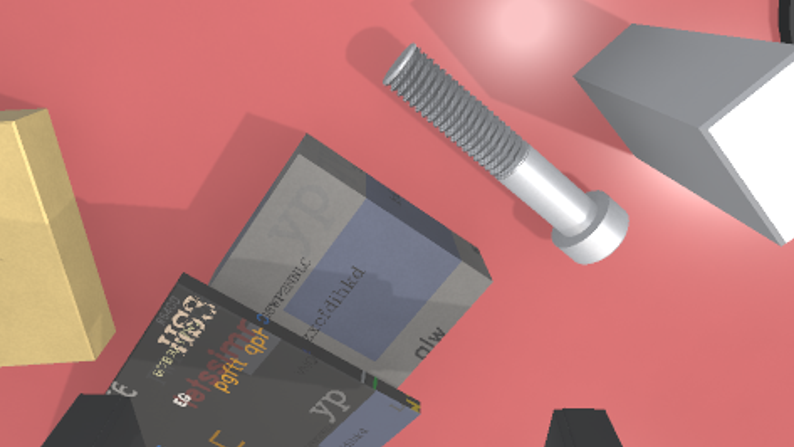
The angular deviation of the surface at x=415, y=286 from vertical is 90 deg.
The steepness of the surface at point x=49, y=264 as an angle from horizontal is 1 deg.
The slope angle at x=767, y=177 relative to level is 0 deg.
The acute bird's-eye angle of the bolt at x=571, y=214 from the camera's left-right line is 40 deg.
